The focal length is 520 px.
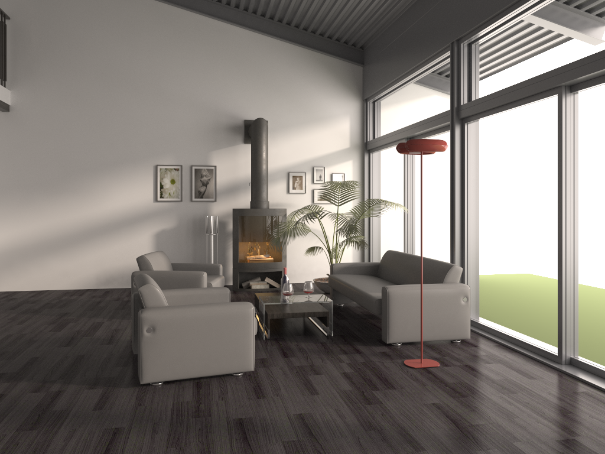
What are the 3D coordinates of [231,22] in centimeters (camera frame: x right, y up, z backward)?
(-113, 295, -839)

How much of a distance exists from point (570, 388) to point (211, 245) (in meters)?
5.46

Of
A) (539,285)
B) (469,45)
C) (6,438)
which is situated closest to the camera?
(6,438)

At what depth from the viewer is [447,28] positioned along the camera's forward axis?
5.85 metres

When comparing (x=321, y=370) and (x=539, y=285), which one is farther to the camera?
(x=539, y=285)

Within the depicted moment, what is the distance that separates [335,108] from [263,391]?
604cm

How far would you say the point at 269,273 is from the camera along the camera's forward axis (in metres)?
8.24

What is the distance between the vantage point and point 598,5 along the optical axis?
5852mm

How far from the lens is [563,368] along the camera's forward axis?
159 inches

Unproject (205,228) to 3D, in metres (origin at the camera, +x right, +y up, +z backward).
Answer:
(-1.48, -0.33, -8.03)

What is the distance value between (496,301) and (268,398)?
4.51m

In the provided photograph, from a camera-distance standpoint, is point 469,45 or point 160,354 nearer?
point 160,354

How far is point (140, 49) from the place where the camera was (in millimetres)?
8202

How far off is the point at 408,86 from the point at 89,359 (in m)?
6.81

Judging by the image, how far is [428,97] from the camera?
29.9 ft

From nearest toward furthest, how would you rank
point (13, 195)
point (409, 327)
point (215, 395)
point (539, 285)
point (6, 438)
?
point (6, 438)
point (215, 395)
point (409, 327)
point (13, 195)
point (539, 285)

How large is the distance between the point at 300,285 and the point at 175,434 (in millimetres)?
5571

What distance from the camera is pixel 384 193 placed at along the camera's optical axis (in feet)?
29.4

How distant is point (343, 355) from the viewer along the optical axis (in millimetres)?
4455

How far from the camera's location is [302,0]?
298 inches

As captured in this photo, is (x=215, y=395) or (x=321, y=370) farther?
(x=321, y=370)

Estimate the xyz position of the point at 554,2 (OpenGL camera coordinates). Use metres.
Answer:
(2.85, 2.31, -5.92)

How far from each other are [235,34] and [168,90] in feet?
4.66
